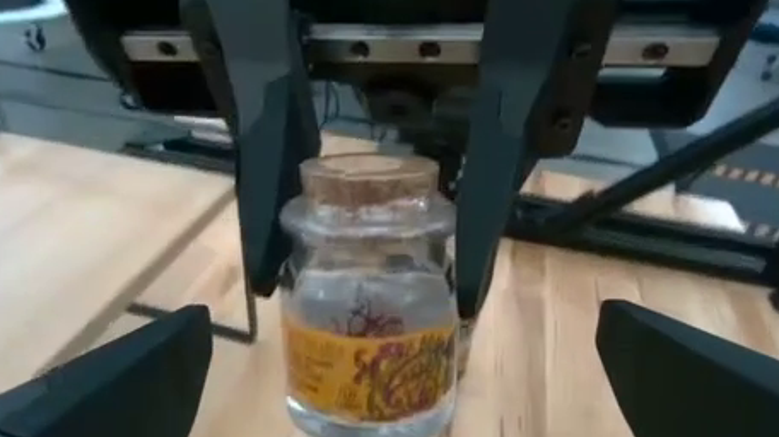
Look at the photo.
Which way, up or down in the wrist camera picture, should the jaws move so they point straight at the cork-topped jar at column 368, row 219?
A: up
B: down
Answer: A: up
Which way, up or down in the wrist camera picture, should the jaws move so they point straight at the cork lid at column 352, row 180?
A: down
B: up
Answer: B: up
Relative to the hand, does the cork lid at column 352, row 180 fall on the left or right?
A: right
B: left
Answer: B: left
